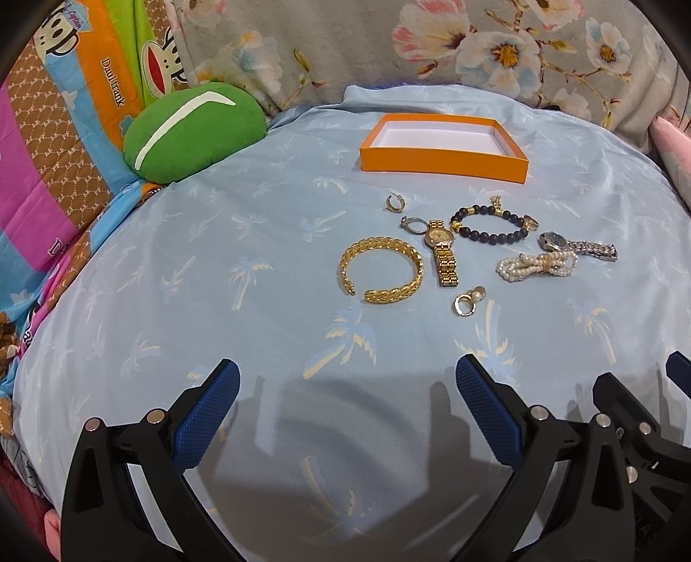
the point at (537, 393) distance from lens = 11 cm.
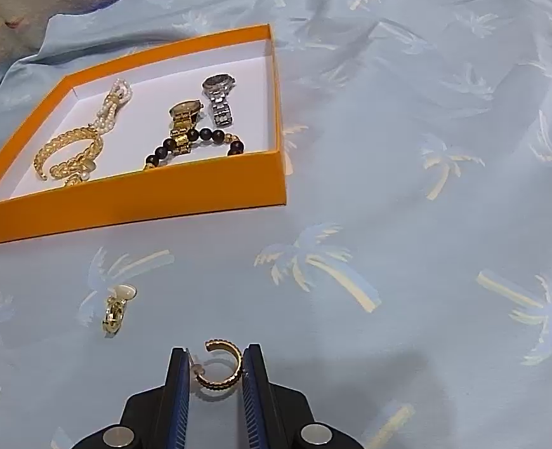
the point at (525, 364) distance from lens = 12 cm.
